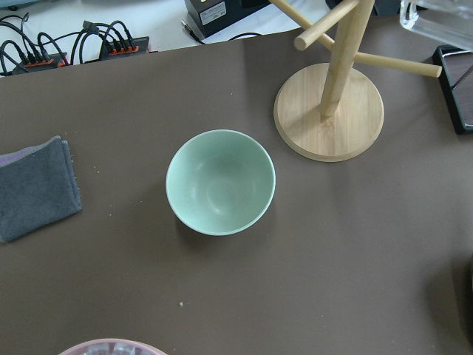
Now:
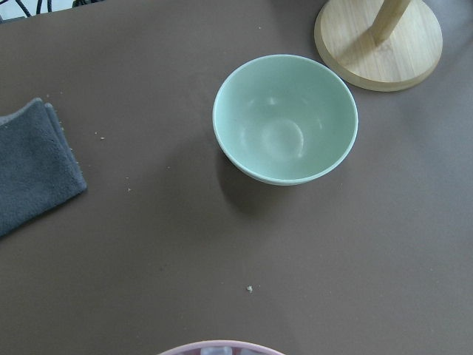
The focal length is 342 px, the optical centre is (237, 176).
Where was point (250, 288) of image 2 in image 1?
[181, 303]
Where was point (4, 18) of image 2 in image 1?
[50, 53]
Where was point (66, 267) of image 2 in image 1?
[59, 265]
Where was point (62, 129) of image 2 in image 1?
[72, 161]
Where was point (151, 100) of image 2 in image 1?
[137, 146]
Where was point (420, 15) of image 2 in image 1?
[367, 96]
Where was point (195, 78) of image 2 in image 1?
[173, 132]
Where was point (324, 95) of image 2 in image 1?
[259, 165]
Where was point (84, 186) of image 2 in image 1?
[79, 207]
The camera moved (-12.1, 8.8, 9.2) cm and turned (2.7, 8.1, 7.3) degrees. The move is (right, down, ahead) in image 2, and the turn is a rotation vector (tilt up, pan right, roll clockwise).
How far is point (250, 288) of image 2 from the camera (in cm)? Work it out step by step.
In image 1: (181, 303)
Lens distortion: small
Without the rotation = (181, 303) rotated by (-2.7, -8.1, -7.3) degrees = (147, 336)
Shift in x = 147 - 250 = -103 px
Pixels from centre = 147 - 237 = -90 px
Depth = (focal length * move right - pixels from centre * move ahead) / shift = (342 * (-12.1) - (-90) * 9.2) / (-103) = (-4138.2 - (-828)) / (-103) = -3310.2 / (-103) = 32.1 cm
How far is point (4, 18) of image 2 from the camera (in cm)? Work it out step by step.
In image 1: (50, 53)
Lens distortion: small
Without the rotation = (50, 53) rotated by (-2.7, -8.1, -7.3) degrees = (-30, 90)
Shift in y = 90 - 18 = 72 px
Pixels from centre = 90 - 176 = -86 px
Depth = (focal length * move down - pixels from centre * move ahead) / shift = (342 * 8.8 - (-86) * 9.2) / 72 = (3009.6 - (-791.2)) / 72 = 3800.8 / 72 = 52.8 cm
